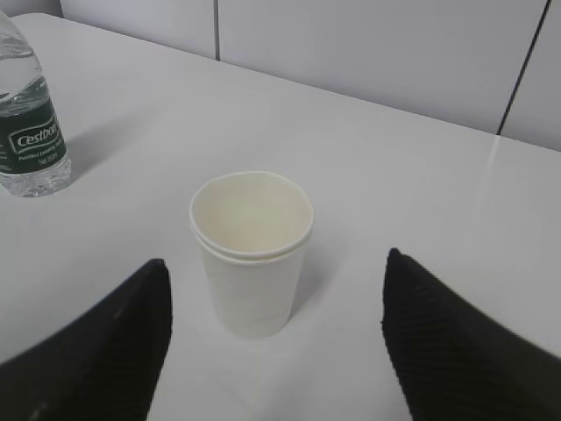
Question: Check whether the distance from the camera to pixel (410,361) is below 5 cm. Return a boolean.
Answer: false

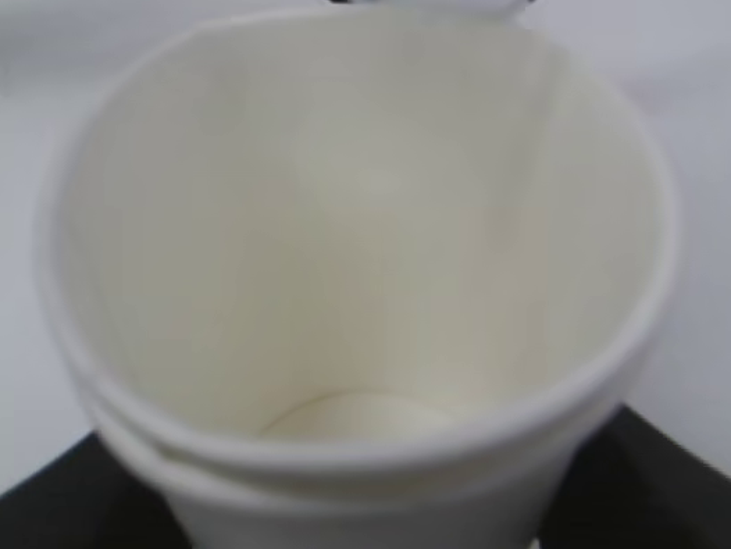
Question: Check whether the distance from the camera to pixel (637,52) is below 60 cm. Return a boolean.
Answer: true

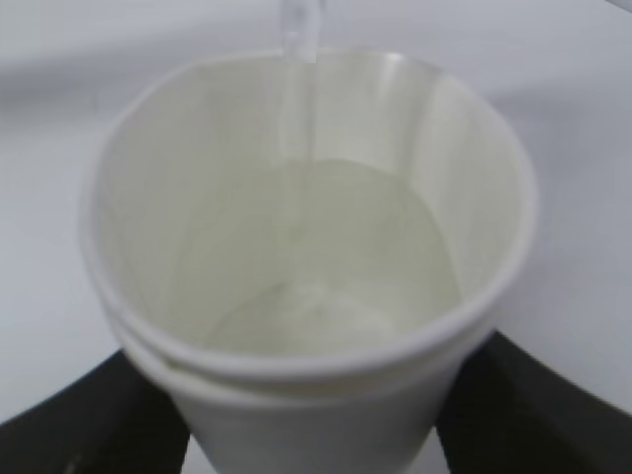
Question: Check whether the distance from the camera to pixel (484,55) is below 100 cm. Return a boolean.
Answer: true

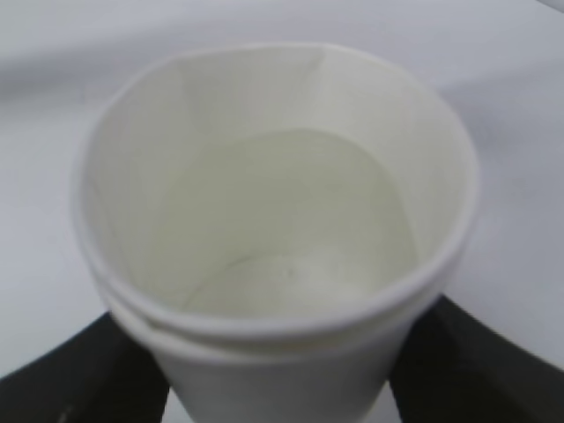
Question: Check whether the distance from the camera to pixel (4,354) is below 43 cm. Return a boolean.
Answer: true

